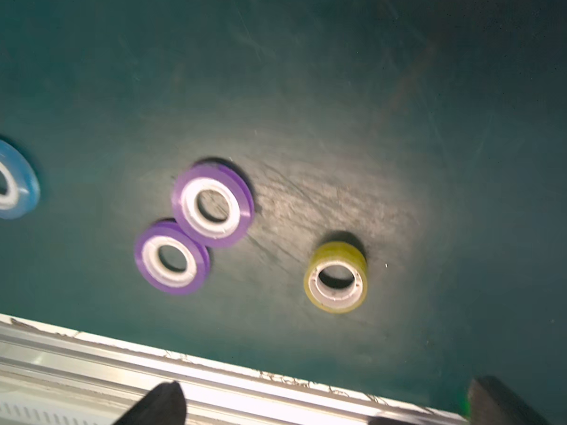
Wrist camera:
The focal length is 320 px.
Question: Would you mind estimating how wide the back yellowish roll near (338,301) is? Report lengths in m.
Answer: I'd put it at 0.04 m.

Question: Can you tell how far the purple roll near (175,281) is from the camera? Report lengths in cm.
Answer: Approximately 24 cm.

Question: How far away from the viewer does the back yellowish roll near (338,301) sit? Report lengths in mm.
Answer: The camera is 223 mm from the back yellowish roll near (338,301).

